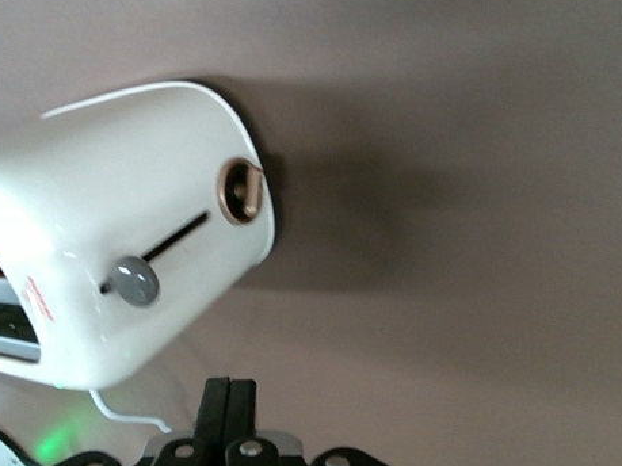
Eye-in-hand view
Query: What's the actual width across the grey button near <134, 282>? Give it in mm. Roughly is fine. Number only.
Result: 23
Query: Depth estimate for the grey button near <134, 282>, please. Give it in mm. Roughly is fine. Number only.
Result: 223
